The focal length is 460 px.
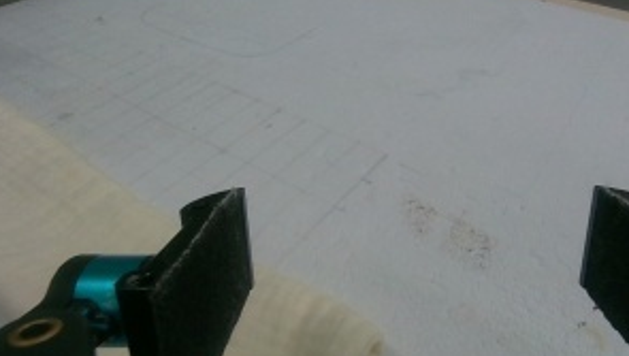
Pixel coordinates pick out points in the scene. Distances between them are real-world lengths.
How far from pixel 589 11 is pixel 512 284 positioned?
308 mm

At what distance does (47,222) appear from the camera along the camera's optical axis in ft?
0.68

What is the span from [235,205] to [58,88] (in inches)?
10.95

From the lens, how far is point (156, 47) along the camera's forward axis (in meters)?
0.36

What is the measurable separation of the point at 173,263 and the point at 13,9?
1.500 feet

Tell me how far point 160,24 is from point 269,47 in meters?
0.10

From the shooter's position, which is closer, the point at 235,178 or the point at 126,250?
the point at 126,250

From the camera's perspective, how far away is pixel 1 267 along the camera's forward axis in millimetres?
186

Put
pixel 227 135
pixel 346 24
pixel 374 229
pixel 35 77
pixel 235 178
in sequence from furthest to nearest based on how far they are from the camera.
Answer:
1. pixel 346 24
2. pixel 35 77
3. pixel 227 135
4. pixel 235 178
5. pixel 374 229

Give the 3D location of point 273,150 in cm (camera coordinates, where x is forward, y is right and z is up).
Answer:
(26.2, -2.1, 1.5)

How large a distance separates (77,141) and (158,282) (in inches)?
9.47

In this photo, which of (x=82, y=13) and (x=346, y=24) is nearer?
(x=346, y=24)

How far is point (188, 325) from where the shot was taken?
0.08 metres

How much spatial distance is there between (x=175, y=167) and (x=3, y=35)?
243 millimetres

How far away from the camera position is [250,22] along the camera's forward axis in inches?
15.38

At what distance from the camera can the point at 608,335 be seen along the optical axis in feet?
0.53

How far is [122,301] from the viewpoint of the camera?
0.07 metres

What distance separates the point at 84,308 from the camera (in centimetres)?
7.4

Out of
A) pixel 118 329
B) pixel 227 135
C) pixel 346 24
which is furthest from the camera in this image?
pixel 346 24

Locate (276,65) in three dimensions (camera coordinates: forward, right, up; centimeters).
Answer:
(33.3, -2.6, 7.9)

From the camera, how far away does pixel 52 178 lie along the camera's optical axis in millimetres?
229

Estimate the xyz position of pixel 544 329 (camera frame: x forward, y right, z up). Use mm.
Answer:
(166, 88, -58)

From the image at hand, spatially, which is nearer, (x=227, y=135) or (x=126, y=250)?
(x=126, y=250)
